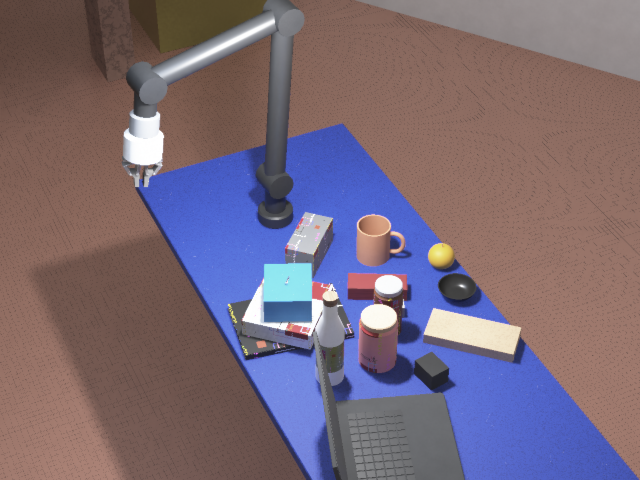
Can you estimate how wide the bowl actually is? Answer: 8 centimetres.
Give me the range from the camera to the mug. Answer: 298 centimetres.
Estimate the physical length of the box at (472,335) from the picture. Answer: 20 centimetres.
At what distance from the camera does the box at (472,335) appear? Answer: 282 centimetres.
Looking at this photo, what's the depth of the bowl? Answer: 297 centimetres.
